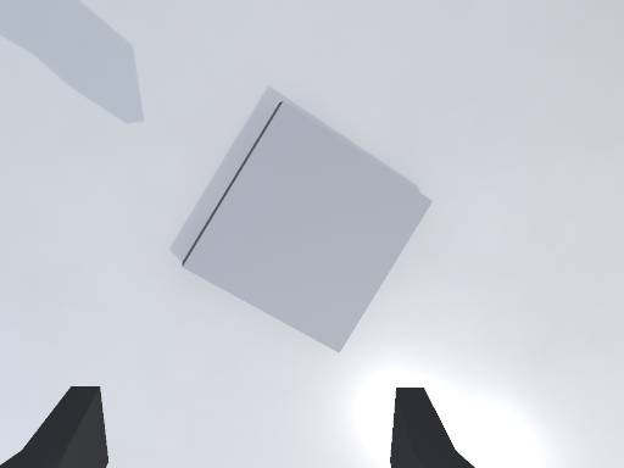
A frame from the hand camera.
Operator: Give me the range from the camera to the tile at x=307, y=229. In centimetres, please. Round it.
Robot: 26
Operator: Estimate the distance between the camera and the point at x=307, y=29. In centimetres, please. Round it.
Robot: 25
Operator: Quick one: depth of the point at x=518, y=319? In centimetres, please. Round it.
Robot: 30
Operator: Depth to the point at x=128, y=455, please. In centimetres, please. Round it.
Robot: 26
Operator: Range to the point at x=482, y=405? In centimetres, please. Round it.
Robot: 30
